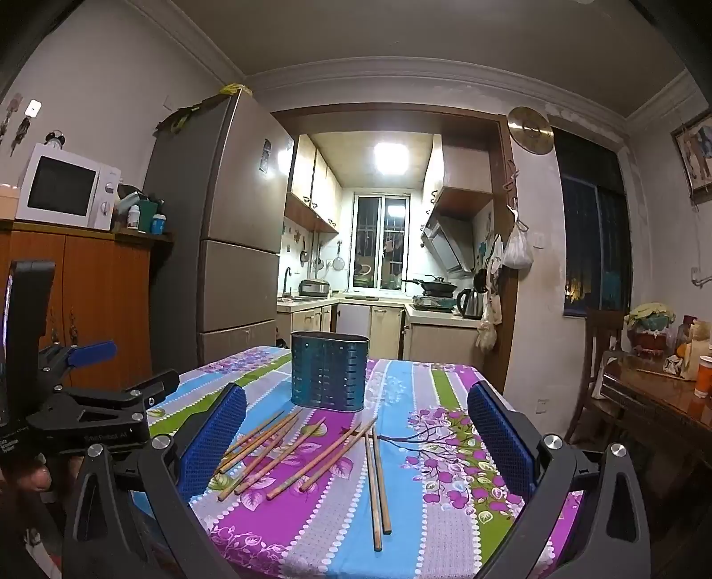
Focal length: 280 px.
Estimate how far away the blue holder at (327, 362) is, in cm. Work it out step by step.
True size ≈ 14.1 cm
Edge pixels: (292, 368), (365, 374)
Size in the image = √((365 - 292)² + (374 - 368)²) = 73 px
Depth = focal length · true size / size in the image = 280 · 14.1 / 73 = 54.1 cm
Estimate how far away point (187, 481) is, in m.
0.062
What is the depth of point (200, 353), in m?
0.921
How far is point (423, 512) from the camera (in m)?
0.227
